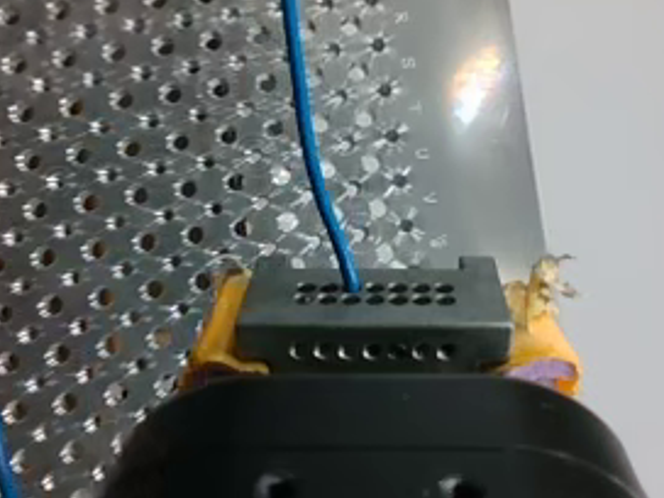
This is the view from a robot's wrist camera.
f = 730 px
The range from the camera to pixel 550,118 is 0.360 meters.
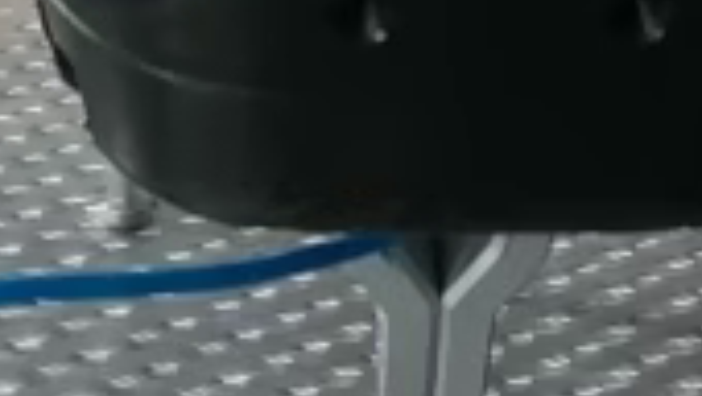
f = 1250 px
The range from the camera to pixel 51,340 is 0.357 meters.
